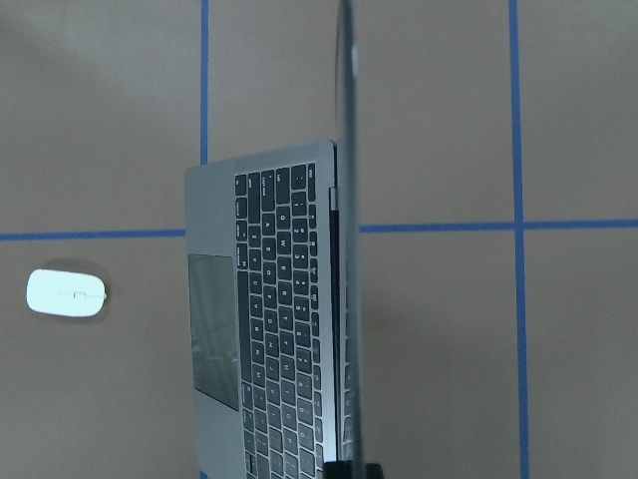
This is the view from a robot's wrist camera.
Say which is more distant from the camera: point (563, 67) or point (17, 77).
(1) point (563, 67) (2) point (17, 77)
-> 2
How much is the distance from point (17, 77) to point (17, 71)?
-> 0.9 centimeters.
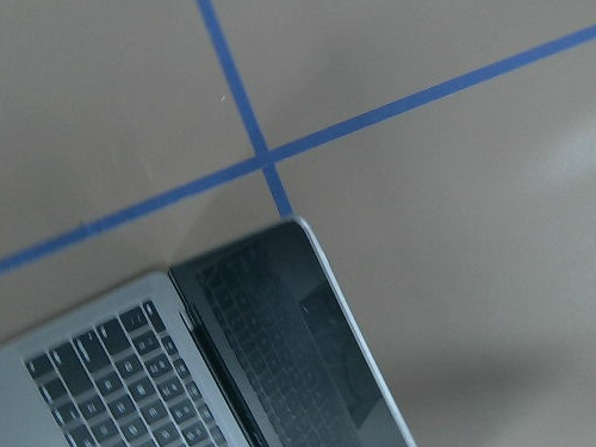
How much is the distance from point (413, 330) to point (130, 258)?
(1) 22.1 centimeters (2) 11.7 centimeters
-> 1
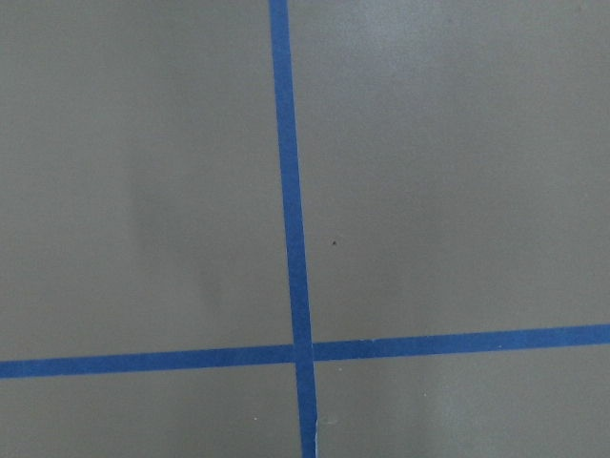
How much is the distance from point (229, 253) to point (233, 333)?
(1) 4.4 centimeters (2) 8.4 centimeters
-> 1
